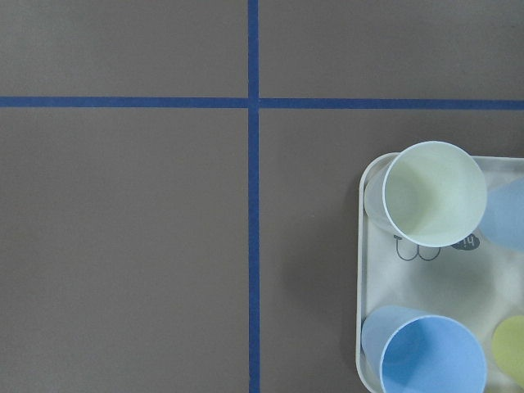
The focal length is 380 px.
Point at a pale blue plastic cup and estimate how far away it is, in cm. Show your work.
Position in the image: (501, 225)
Edge pixels: (501, 186), (501, 245)
Apparent size = 245 - 186 = 59 px
Physical size ≈ 5.0 cm
Distance from the camera = focal length · physical size / apparent size = 380 · 5.0 / 59 = 32.2 cm
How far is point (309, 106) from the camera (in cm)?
36.1
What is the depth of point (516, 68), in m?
0.371
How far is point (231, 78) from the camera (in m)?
0.360
